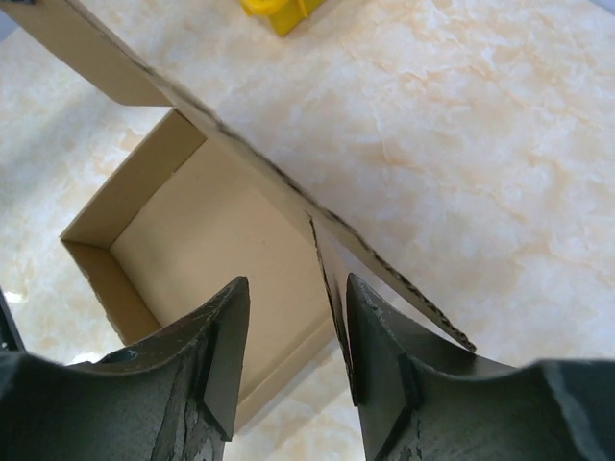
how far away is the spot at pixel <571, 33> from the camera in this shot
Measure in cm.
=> About 36.3 cm from the camera.
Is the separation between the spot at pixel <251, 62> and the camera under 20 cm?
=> No.
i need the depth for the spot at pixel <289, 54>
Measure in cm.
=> The camera is 44.0 cm from the spot at pixel <289, 54>.
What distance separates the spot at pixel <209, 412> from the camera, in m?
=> Close to 0.083 m.
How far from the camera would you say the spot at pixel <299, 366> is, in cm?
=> Its depth is about 35.1 cm.
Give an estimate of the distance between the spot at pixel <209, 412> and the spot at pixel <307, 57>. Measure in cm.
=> 42.7 cm or so.
